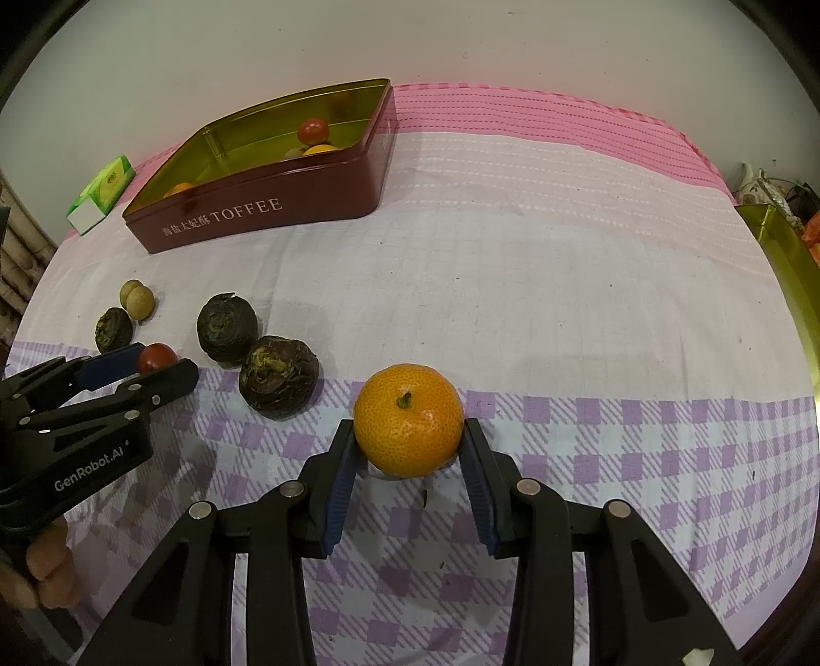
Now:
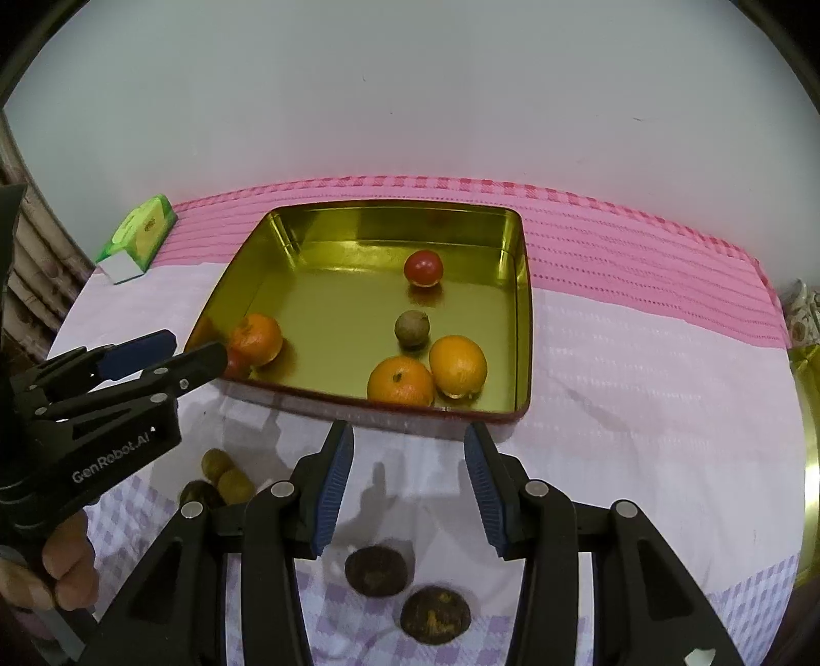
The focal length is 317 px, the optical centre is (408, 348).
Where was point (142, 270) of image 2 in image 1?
[104, 214]
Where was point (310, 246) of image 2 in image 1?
[237, 151]
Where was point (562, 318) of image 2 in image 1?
[435, 143]
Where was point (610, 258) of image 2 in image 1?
[494, 112]
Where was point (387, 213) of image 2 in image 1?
[289, 107]
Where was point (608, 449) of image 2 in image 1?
[484, 215]
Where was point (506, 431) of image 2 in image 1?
[368, 208]
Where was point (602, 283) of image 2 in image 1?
[482, 124]
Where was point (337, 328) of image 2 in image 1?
hidden
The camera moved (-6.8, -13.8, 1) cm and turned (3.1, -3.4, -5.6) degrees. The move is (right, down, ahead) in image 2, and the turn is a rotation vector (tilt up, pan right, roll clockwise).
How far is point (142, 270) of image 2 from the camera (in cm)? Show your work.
Same point in image 1: (104, 214)
Lens distortion: too large to triangulate
Depth by eye ≈ 33.4 cm
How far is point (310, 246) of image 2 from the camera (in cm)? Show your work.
Same point in image 1: (237, 151)
Lens distortion: too large to triangulate
Depth by eye ≈ 30.2 cm
